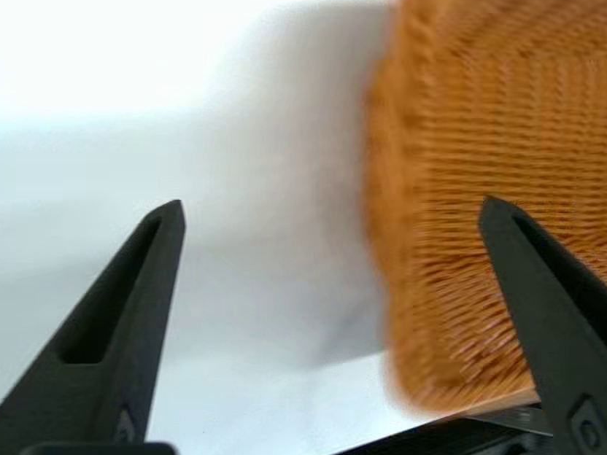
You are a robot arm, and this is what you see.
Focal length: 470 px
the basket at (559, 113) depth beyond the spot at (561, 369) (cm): 20.0
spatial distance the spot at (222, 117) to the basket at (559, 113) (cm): 20.2
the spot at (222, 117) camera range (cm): 24.1
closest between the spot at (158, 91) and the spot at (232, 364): spot at (158, 91)
